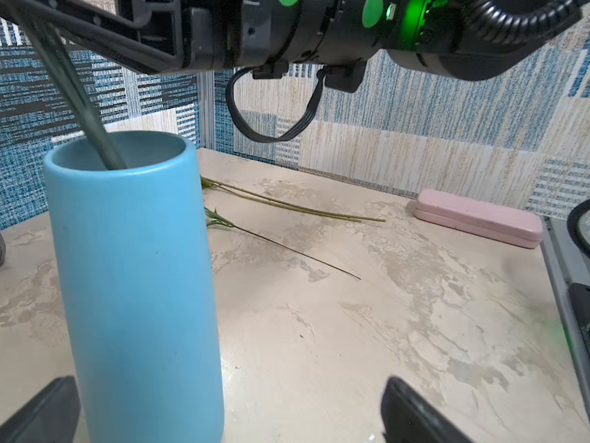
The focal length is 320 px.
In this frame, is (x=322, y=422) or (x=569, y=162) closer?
(x=322, y=422)

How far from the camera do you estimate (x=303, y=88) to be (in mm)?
734

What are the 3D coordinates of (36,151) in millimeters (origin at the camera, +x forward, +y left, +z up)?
(482, 462, 118)

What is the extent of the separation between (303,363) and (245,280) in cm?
12.8

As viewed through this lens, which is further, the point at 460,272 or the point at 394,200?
the point at 394,200

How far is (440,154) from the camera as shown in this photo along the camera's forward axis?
68.0 centimetres

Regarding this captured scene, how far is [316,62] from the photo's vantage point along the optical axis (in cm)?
18.4

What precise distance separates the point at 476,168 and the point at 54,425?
72.1cm

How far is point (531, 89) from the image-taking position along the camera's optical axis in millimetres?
590

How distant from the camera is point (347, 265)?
0.47 m

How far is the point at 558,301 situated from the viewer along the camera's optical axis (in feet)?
1.51

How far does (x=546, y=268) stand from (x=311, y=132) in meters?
0.47

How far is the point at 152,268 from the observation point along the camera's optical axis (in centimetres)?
13.5

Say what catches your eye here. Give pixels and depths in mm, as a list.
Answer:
- pink case (478, 217): 568 mm
- blue vase (135, 307): 138 mm

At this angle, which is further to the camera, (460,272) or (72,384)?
(460,272)

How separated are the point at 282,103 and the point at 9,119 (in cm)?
55.8

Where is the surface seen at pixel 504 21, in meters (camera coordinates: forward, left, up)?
(0.174, -0.096, 0.089)

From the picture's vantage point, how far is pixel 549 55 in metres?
0.57
